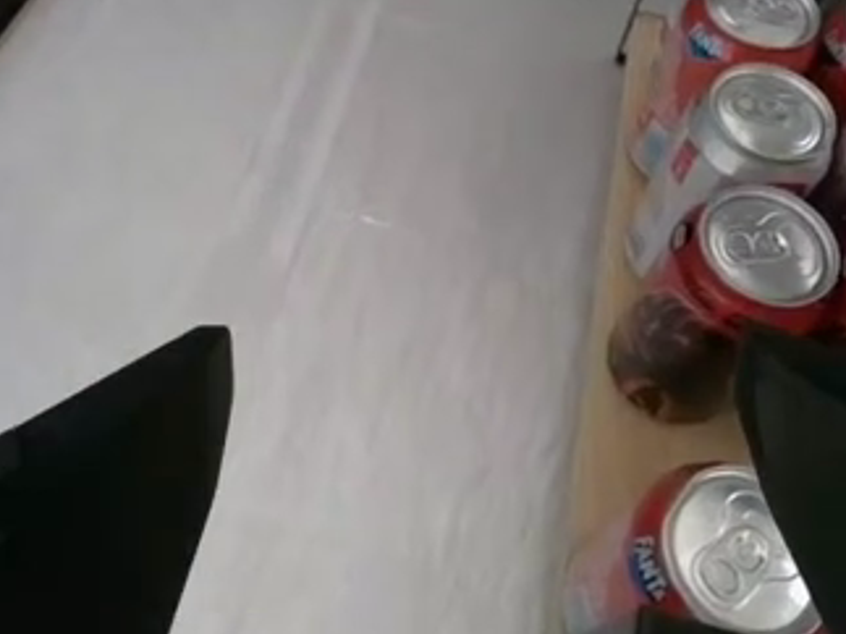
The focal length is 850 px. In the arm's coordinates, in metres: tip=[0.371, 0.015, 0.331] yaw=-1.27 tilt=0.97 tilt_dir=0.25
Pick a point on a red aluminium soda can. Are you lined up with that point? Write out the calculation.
Red aluminium soda can: pixel (692, 559)
Spot straight below the gripper: below the image
Gap right in the image ≈ 0.094 m
Gap up in the image ≈ 0.016 m
Image right, in the arm's axes = (cos(yaw), sin(yaw)) = (cos(-1.27), sin(-1.27)) = (0.296, -0.955)
Image up, in the arm's axes = (-sin(yaw), cos(yaw)) = (0.955, 0.296)
Move = gap right × image right + gap up × image up = 0.094 × (0.296, -0.955) + 0.016 × (0.955, 0.296) = (0.043, -0.085) m
Goal = tip + move = (0.371, 0.015) + (0.043, -0.085) = (0.414, -0.070) m
Length of the move = √(0.043² + (-0.085)²) = 0.095 m
Lined up (within 0.02 m)? 0.095 ≥ 0.02, so no
